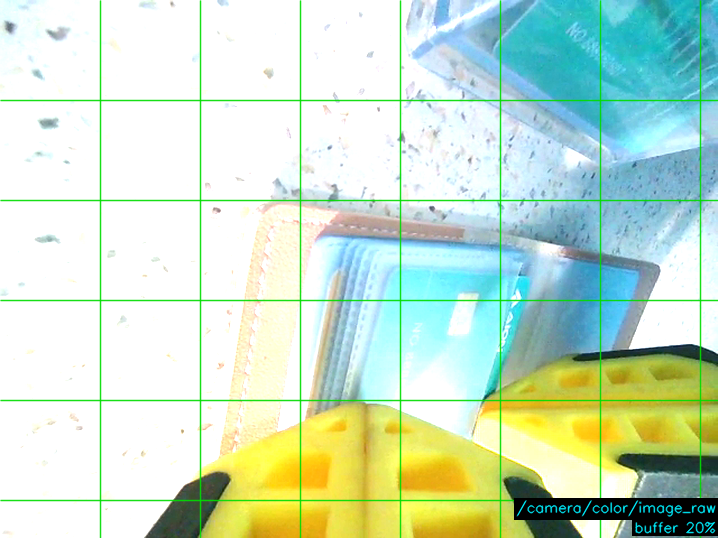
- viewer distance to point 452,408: 4 inches
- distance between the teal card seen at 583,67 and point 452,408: 4 inches
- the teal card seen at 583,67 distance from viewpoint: 4 inches
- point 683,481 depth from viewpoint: 3 inches
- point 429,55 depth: 4 inches
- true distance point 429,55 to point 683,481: 4 inches
